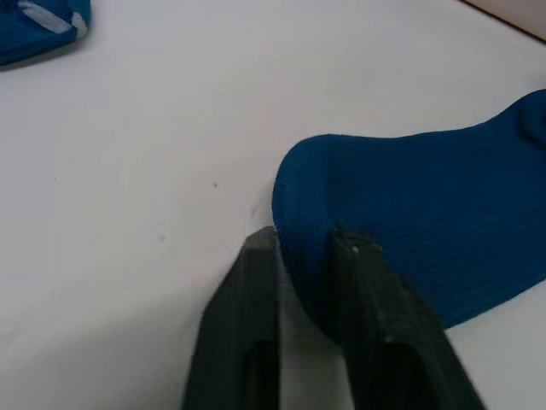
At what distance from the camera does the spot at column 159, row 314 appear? around 3.8 inches
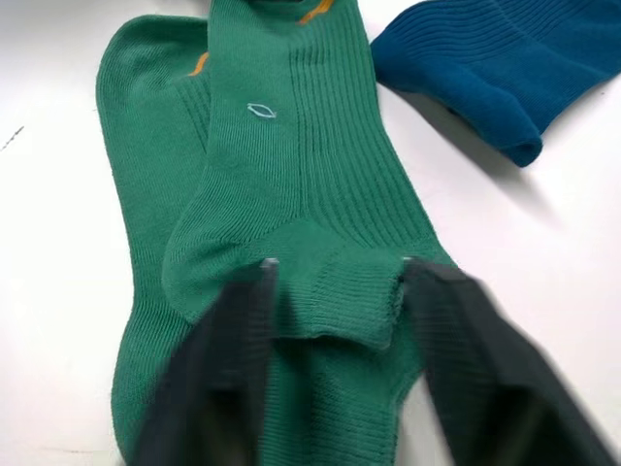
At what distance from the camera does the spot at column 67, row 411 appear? around 4.5 inches
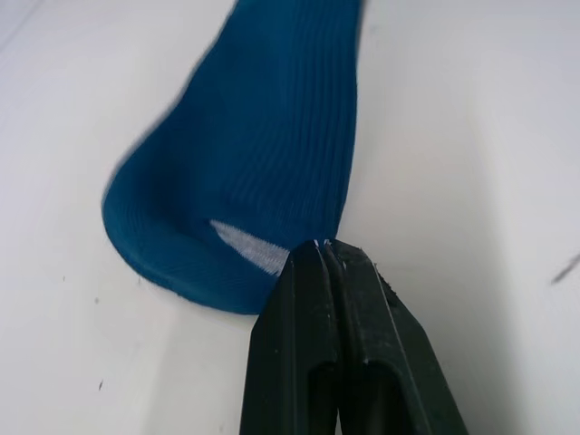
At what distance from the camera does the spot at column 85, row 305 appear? around 4.9 inches
